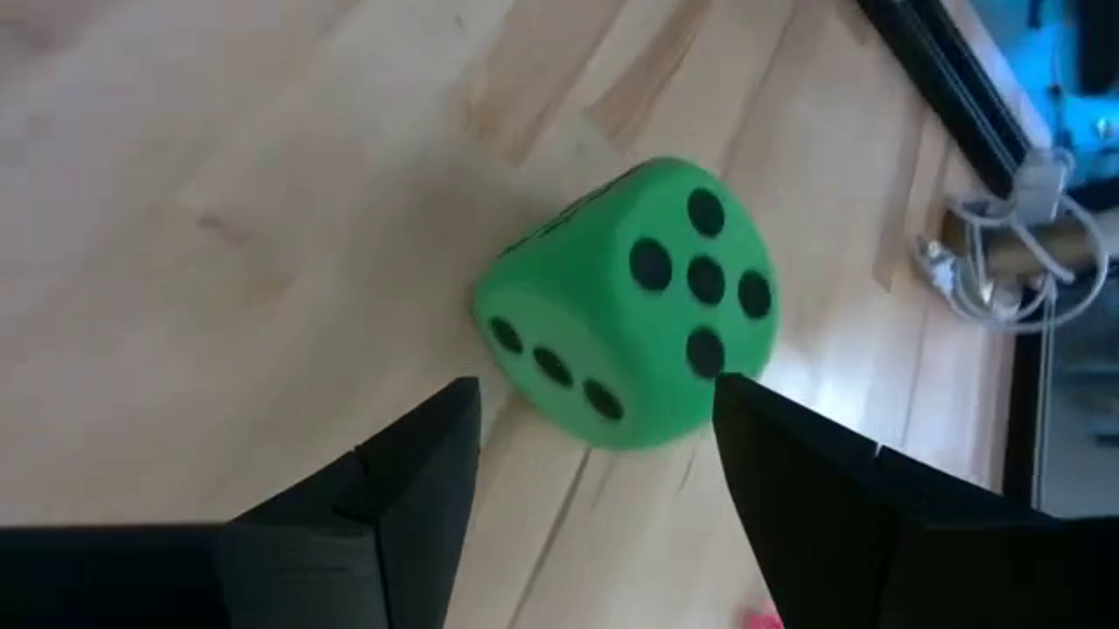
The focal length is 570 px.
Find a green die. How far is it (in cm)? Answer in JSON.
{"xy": [626, 299], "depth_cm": 16.3}
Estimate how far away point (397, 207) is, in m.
0.21
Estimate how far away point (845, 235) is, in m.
0.38
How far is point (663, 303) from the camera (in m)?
0.17
